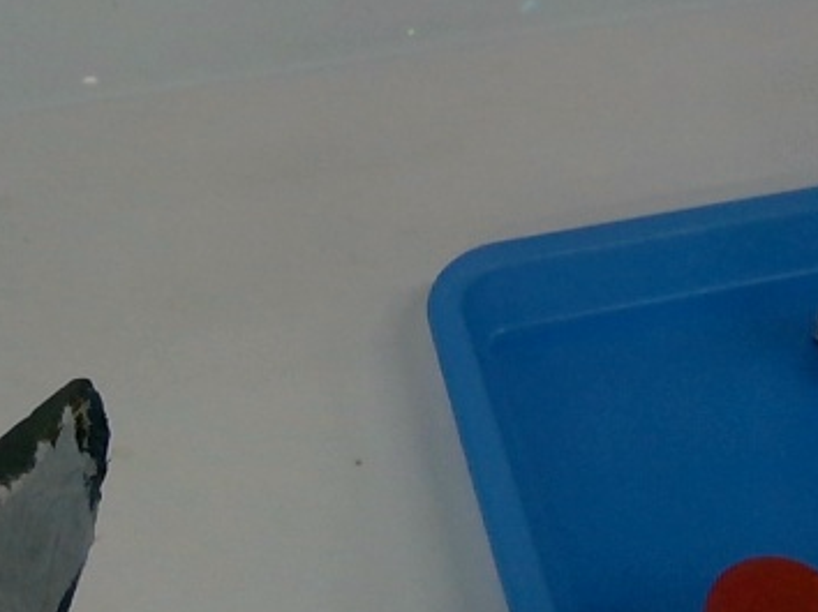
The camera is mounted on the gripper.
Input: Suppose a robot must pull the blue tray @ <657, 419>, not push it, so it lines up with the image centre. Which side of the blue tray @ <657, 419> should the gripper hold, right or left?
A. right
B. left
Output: B
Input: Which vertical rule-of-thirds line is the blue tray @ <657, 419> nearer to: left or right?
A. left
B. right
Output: B
